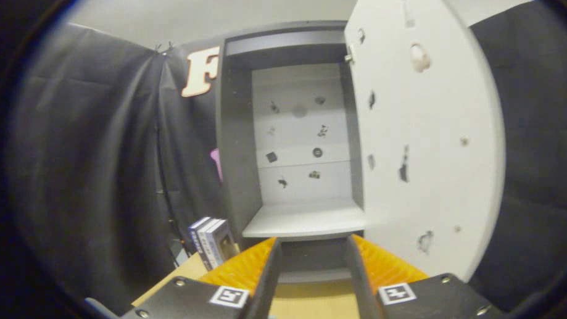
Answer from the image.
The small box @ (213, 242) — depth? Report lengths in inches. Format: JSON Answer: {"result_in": 11}
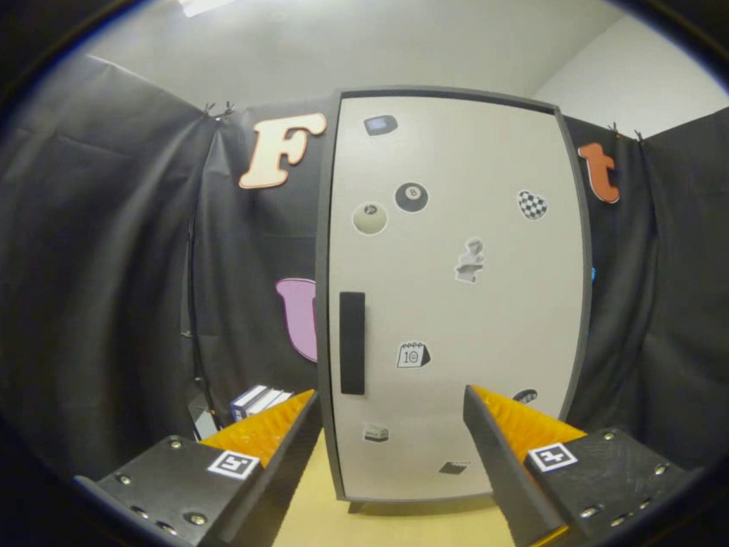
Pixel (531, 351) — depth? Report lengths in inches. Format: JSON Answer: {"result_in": 12}
